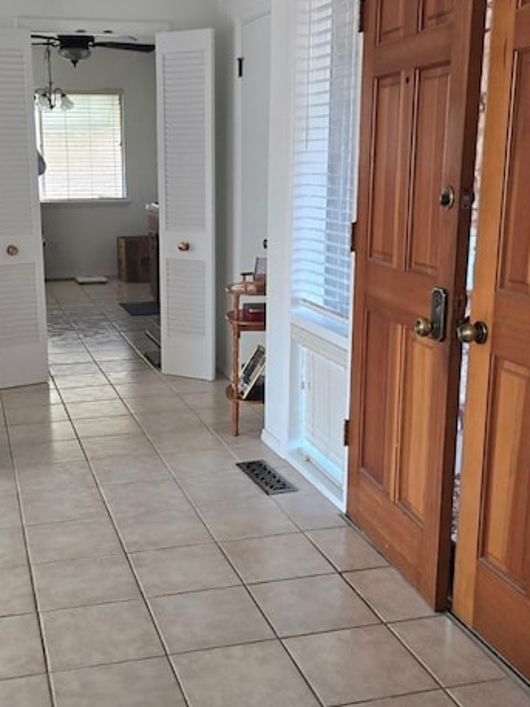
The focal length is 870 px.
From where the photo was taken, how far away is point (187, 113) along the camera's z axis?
17.5ft

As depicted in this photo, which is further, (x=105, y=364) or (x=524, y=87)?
(x=105, y=364)

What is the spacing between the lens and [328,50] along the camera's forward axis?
3614mm

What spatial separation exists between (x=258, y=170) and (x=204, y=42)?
0.85m

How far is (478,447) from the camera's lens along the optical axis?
2.58 meters

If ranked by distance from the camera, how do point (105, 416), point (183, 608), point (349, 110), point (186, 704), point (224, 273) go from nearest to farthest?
point (186, 704), point (183, 608), point (349, 110), point (105, 416), point (224, 273)

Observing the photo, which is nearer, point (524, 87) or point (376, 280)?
point (524, 87)

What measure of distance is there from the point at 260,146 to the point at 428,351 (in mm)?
2613

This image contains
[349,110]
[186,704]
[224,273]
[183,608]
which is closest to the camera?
[186,704]

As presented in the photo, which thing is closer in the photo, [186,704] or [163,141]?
[186,704]

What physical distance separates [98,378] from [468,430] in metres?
3.47

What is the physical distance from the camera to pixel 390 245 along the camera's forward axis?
3027 millimetres

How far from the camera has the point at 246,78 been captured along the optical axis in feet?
16.9

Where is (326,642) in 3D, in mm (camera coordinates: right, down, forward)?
(181, 860, 2599)

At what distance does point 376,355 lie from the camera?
3.18m

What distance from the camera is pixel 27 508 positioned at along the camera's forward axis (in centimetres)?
352

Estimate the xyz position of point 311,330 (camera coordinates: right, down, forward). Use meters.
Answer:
(0.20, -0.10, 3.83)

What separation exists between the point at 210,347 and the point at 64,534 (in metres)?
2.42

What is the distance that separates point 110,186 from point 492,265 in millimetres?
8333

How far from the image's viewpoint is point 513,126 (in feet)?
7.65

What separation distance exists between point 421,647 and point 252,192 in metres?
3.24

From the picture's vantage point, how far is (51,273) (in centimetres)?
1018

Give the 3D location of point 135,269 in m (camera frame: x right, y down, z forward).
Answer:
(-1.49, -0.95, 9.92)
